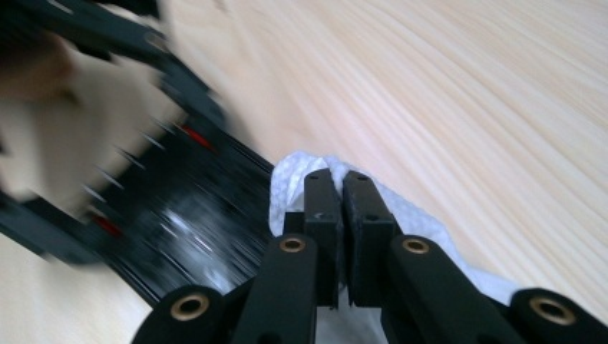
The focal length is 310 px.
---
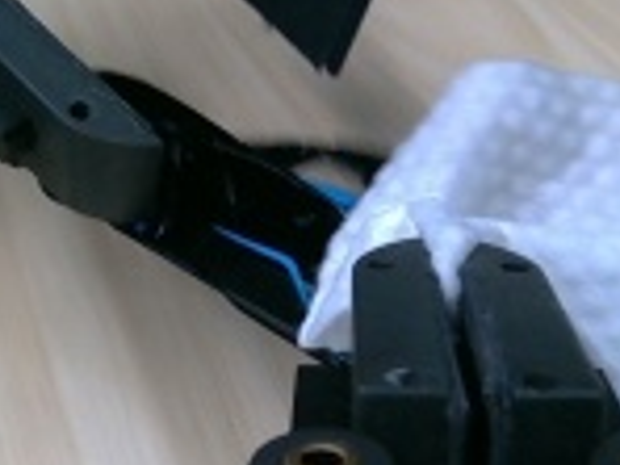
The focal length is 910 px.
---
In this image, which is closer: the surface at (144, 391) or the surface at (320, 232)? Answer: the surface at (320, 232)
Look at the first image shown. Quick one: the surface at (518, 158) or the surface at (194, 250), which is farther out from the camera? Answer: the surface at (518, 158)
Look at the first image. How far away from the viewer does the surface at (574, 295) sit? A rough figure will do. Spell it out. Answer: one hundred thirty millimetres
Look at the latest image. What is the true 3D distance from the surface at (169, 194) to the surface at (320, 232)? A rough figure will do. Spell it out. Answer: twenty-seven millimetres
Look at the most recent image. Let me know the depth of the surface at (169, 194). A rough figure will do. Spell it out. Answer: one hundred fifty-nine millimetres
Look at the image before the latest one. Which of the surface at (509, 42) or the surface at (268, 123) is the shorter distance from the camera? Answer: the surface at (268, 123)
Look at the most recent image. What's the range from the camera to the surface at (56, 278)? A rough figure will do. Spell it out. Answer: two hundred thirty-three millimetres
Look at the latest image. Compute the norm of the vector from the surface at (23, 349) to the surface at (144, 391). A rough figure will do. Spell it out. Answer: thirty-seven millimetres
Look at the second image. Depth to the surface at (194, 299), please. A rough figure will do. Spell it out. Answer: two hundred seventeen millimetres
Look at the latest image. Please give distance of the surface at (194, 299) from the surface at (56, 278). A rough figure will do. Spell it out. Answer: forty-one millimetres
